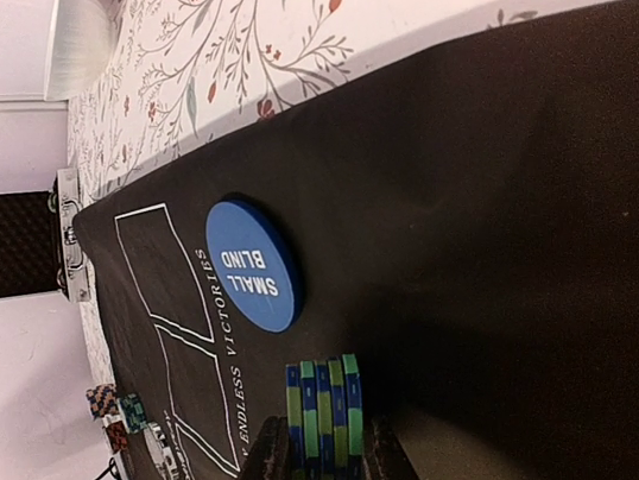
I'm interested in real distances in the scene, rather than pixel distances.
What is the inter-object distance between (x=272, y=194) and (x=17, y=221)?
76.1 cm

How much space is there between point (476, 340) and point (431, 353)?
1.4cm

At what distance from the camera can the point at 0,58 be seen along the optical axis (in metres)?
0.421

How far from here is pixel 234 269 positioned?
14.3 cm

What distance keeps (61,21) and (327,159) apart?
0.320 m

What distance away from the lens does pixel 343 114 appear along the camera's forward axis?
0.096m

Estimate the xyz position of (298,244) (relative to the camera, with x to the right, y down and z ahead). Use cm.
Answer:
(-0.6, 0.1, 11.9)

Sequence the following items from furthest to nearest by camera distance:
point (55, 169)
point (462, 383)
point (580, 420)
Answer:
point (55, 169) > point (462, 383) > point (580, 420)

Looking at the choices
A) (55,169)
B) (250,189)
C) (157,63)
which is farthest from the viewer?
(55,169)

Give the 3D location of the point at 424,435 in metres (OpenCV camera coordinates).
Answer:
(0.028, 0.052, 0.096)

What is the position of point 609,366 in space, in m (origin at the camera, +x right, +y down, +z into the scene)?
(0.053, 0.023, 0.058)

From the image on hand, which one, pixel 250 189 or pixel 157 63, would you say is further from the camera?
pixel 157 63

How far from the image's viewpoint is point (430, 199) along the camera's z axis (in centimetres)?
8.4

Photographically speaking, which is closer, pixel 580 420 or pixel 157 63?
pixel 580 420

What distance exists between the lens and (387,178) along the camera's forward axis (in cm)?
9.1

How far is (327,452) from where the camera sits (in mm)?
84

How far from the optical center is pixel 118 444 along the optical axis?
1.476ft

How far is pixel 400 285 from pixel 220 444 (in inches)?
6.71

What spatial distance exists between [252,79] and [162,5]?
0.469ft

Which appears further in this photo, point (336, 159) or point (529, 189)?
point (336, 159)

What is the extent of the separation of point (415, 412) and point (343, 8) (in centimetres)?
11.5

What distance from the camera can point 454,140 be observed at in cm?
7.6

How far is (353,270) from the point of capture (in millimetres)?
106
